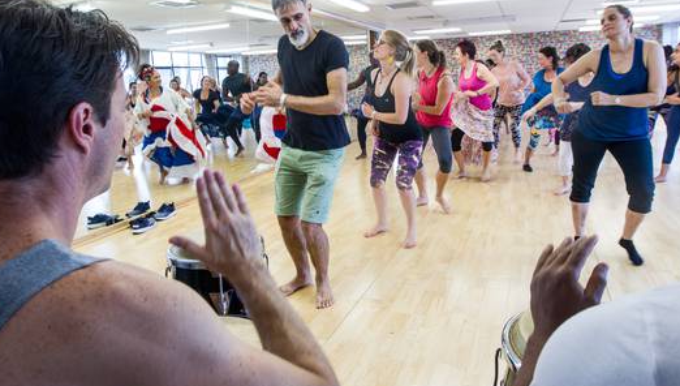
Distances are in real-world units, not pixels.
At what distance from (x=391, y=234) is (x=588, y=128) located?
1.64 meters

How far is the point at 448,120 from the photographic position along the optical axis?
425 centimetres

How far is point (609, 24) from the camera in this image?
2.71 meters

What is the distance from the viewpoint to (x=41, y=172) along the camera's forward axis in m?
0.77

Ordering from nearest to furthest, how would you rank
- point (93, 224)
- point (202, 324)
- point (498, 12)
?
point (202, 324) < point (93, 224) < point (498, 12)

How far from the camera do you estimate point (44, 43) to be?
74 cm

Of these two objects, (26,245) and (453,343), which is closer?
(26,245)

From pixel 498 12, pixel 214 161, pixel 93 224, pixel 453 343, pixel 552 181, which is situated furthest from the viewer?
pixel 498 12

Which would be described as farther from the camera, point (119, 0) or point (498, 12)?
point (498, 12)

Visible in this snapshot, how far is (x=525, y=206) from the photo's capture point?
4.55 metres

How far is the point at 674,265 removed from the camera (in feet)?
9.91

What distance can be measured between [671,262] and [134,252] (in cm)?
368

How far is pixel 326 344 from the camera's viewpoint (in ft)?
7.61

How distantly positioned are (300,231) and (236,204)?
1.95 meters

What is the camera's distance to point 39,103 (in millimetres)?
733

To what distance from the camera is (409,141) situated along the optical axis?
3560 mm

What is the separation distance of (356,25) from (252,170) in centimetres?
586

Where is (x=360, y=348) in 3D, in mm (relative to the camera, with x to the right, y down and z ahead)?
(93, 706, 2275)

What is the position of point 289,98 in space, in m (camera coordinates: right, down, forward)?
(-0.25, -0.47, 2.51)

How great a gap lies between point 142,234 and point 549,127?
458cm

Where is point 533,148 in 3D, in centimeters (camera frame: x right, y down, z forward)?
(245, -57, 626)

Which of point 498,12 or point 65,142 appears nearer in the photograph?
point 65,142

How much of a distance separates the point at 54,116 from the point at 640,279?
9.97 ft
